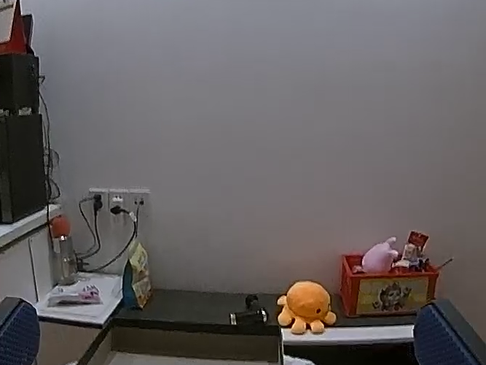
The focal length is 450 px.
Point to a red crate. <390, 294>
Please work out how wide the orange plush octopus is. Answer in m. Reply in plain English. Close to 0.18 meters.
